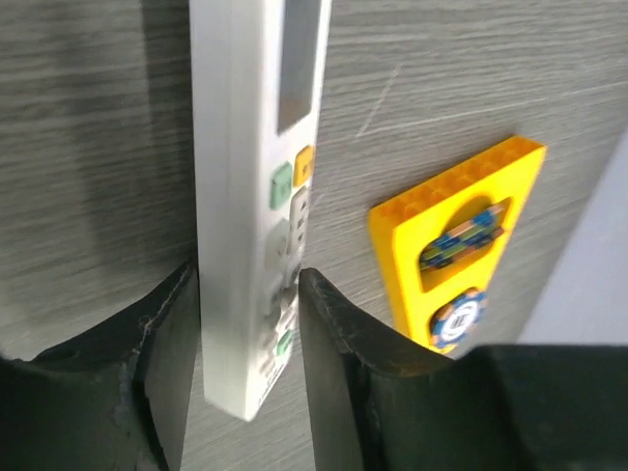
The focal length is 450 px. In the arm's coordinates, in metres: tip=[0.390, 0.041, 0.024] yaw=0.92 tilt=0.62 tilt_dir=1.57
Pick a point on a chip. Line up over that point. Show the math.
Chip: at (453, 238)
Where the gripper would land: (248, 274)
Offset right in the image ≈ 0.102 m
Offset up in the image ≈ -0.014 m (as if seen from straight overhead; perspective puts the point's pixel above the landing spot)
Image right, in the arm's axes = (cos(yaw), sin(yaw)) = (cos(0.92), sin(0.92)) = (0.606, 0.796)
Image up, in the arm's axes = (-sin(yaw), cos(yaw)) = (-0.796, 0.606)
Move = offset right × image right + offset up × image up = 0.102 × (0.606, 0.796) + (-0.014) × (-0.796, 0.606) = (0.073, 0.073) m
Target = tip + move = (0.390, 0.041) + (0.073, 0.073) = (0.463, 0.114) m
Length of the move = √(0.073² + 0.073²) = 0.103 m
Lined up before the move (within 0.02 m)? 0.103 ≥ 0.02, so no
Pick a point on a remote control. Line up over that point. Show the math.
Remote control: at (251, 181)
Where the gripper would land: (248, 274)
Offset right in the image ≈ -0.010 m
Offset up in the image ≈ 0.045 m
Image right, in the arm's axes = (cos(yaw), sin(yaw)) = (cos(0.92), sin(0.92)) = (0.606, 0.796)
Image up, in the arm's axes = (-sin(yaw), cos(yaw)) = (-0.796, 0.606)
Move = offset right × image right + offset up × image up = -0.010 × (0.606, 0.796) + 0.045 × (-0.796, 0.606) = (-0.042, 0.019) m
Target = tip + move = (0.390, 0.041) + (-0.042, 0.019) = (0.348, 0.060) m
Length of the move = √((-0.042)² + 0.019²) = 0.046 m
Lined up before the move (within 0.02 m)? 0.046 ≥ 0.02, so no
